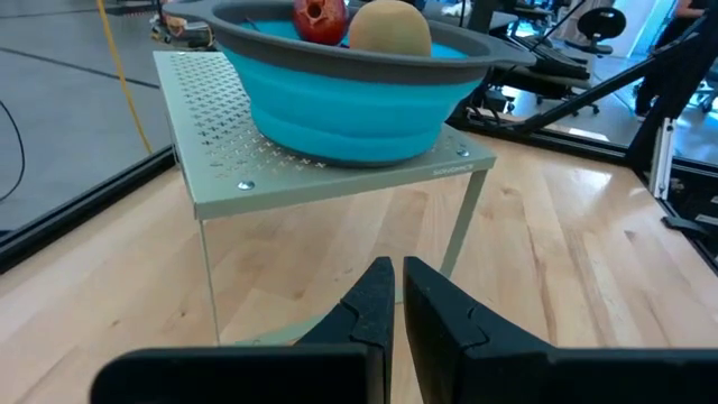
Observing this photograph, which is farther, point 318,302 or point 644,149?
point 644,149

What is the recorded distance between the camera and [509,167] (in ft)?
2.093

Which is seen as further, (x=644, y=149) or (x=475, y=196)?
(x=644, y=149)

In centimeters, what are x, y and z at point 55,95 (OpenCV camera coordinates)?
(-229.8, -82.2, 269.5)

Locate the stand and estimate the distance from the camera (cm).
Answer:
(213, 146), 24.7 cm

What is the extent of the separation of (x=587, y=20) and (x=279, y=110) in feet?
14.005

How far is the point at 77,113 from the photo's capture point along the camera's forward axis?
250.5 centimetres

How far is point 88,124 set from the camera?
2.403 meters

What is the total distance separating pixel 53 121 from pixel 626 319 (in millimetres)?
3096

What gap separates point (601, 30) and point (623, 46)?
758 mm

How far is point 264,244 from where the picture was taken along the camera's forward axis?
395 millimetres

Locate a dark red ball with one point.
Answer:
(320, 17)

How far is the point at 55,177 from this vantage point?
1860mm

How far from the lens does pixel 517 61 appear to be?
21.4 centimetres

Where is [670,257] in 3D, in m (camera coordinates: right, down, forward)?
(0.406, 0.068, 0.472)

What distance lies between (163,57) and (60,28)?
5.291m

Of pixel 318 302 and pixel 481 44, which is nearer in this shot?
pixel 481 44

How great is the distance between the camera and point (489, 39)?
0.272 metres

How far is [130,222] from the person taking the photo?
396mm
